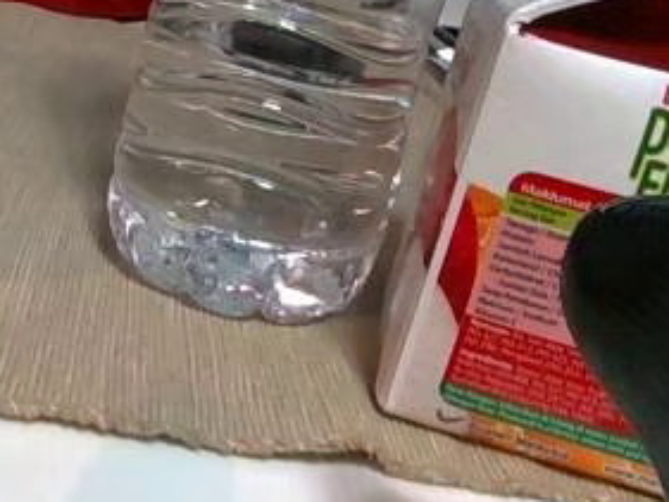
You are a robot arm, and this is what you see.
Q1. How much distance separates the camera from the juice carton at (524,281)? Give it in m.
A1. 0.155 meters

Q2. How much distance separates the camera from the surface at (208,86)? Give it in m.
A2. 0.178 meters

Q3. How much distance separates the camera from the surface at (251,44)? Give it in m.
A3. 0.173 meters

Q4. How much distance separates the camera from the surface at (427,227)? Give it in m.
A4. 0.163 meters

Q5. How much distance separates the camera from the surface at (667,239)? Give it in m.
A5. 0.090 meters

Q6. How much distance separates the camera from the surface at (213,493)? Give it in m.
A6. 0.142 meters

Q7. How far back from the lens is the surface at (660,450)? Give it in m.
A7. 0.096 meters

Q8. Depth reading at the surface at (320,124)? Give it in m.
A8. 0.179 meters

